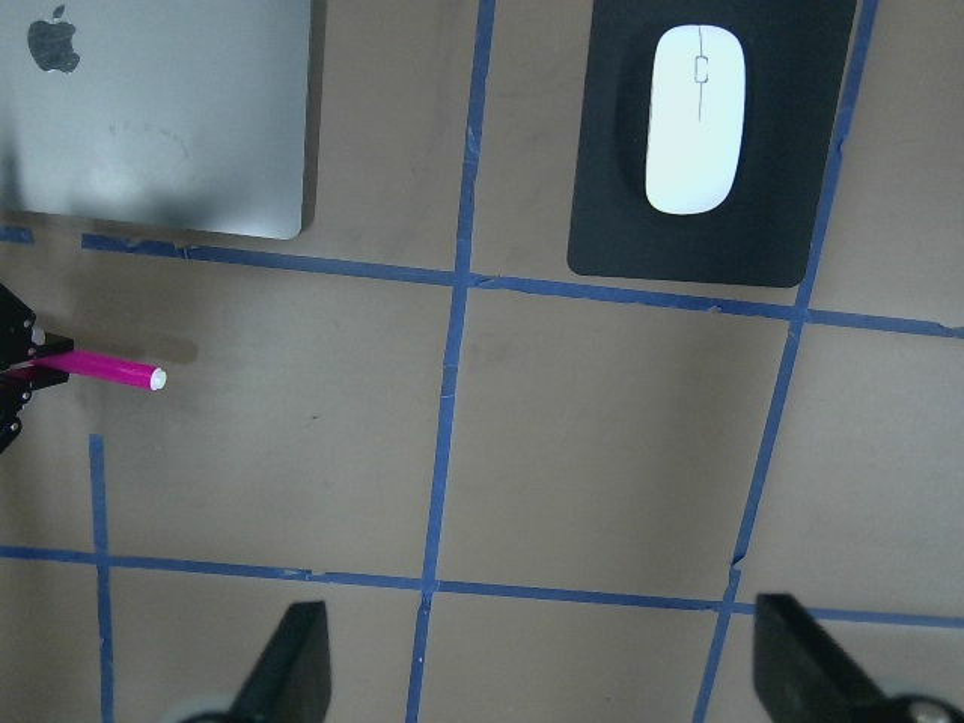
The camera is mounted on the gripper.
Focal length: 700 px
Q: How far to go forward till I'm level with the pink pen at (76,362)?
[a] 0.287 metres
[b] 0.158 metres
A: a
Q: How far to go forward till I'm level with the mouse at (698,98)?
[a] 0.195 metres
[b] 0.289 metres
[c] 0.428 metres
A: b
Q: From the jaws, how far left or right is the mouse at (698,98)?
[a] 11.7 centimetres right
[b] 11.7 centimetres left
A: a
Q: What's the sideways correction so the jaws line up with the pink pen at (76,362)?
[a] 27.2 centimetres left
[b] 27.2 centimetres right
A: a
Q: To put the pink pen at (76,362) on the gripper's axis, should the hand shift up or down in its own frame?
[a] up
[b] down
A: a
